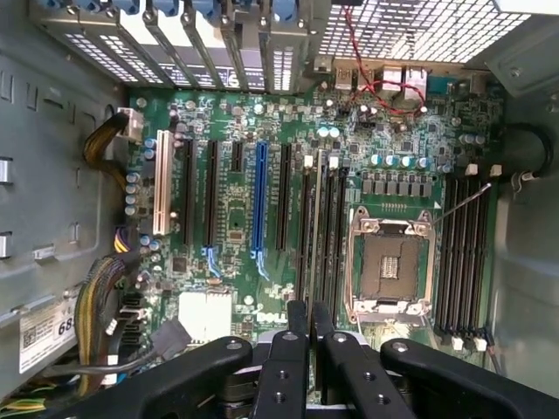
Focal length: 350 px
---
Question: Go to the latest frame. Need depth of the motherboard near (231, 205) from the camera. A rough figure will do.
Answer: 29 centimetres

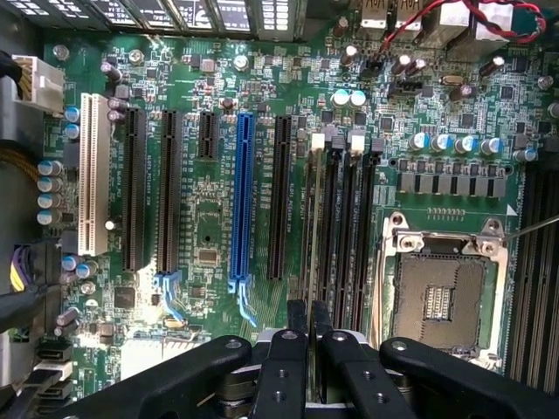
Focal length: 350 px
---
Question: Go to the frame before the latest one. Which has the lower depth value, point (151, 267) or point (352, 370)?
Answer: Point (352, 370)

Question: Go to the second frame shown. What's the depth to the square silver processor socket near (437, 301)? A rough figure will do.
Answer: 20 centimetres

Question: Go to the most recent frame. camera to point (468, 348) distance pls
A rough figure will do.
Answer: 20 centimetres

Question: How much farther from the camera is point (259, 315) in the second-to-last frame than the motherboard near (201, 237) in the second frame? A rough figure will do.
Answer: 10 centimetres

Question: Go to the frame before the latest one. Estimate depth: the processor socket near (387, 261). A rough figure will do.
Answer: 30 centimetres

